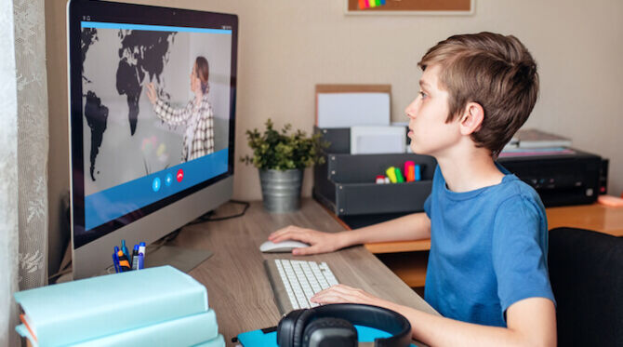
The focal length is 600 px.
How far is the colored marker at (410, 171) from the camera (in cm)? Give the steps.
Opposite edges: (409, 160), (409, 181)
Real span parallel to the image plane ≈ 6.1 cm
Span in pixels = 181 - 160 = 21 px
Depth = focal length · real span / span in pixels = 600 · 6.1 / 21 = 174.3 cm
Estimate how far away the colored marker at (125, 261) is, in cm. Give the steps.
Opposite edges: (120, 249), (125, 271)
Real span parallel to the image plane ≈ 4.0 cm
Span in pixels = √((125 - 120)² + (271 - 249)²) = 23 px
Depth = focal length · real span / span in pixels = 600 · 4.0 / 23 = 104.3 cm
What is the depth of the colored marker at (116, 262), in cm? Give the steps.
Opposite edges: (113, 253), (118, 273)
Real span parallel to the image plane ≈ 3.5 cm
Span in pixels = √((118 - 113)² + (273 - 253)²) = 21 px
Depth = focal length · real span / span in pixels = 600 · 3.5 / 21 = 100.0 cm
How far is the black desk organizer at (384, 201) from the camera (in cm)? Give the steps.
Opposite edges: (313, 178), (432, 177)
Real span parallel to the image plane ≈ 33.3 cm
Span in pixels = √((432 - 313)² + (178 - 177)²) = 119 px
Depth = focal length · real span / span in pixels = 600 · 33.3 / 119 = 167.9 cm
